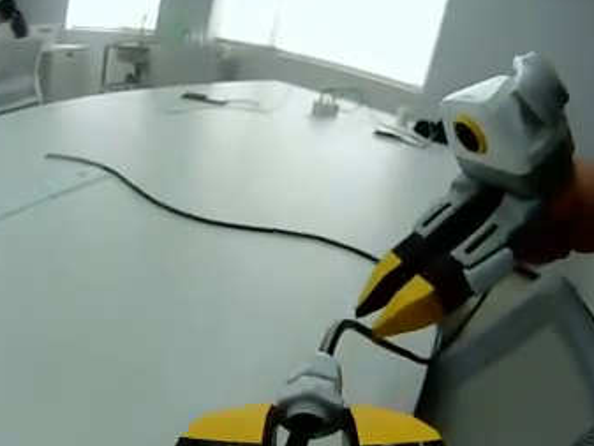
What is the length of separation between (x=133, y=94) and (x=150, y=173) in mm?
778

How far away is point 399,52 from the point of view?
2315mm

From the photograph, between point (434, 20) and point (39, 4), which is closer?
point (434, 20)

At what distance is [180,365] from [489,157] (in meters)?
0.295

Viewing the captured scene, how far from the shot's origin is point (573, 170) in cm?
20.1

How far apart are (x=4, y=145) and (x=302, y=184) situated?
0.682m

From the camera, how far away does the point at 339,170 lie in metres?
0.874

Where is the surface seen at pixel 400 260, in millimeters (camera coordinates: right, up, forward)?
(71, -25, 249)

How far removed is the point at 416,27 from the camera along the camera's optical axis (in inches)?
86.34

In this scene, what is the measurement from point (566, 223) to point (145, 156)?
721mm

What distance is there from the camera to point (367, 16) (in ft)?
7.628

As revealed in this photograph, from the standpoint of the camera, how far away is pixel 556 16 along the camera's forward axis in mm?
1617

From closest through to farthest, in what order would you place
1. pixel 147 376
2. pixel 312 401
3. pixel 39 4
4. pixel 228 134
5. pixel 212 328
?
pixel 312 401
pixel 147 376
pixel 212 328
pixel 228 134
pixel 39 4

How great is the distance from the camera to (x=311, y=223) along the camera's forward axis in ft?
1.965

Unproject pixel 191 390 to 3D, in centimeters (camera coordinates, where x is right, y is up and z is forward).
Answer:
(-9.0, -14.0, 28.3)

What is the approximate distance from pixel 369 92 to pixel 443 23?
0.718 m

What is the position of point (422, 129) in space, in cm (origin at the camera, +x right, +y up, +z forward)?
(58.4, 44.3, 165.0)

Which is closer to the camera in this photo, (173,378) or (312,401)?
(312,401)

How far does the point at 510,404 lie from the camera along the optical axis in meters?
0.254

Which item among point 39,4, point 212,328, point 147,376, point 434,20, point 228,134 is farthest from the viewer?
point 39,4

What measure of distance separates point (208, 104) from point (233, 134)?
14.75 inches

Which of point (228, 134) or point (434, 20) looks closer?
point (228, 134)

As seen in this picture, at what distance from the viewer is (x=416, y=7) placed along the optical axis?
7.019 ft
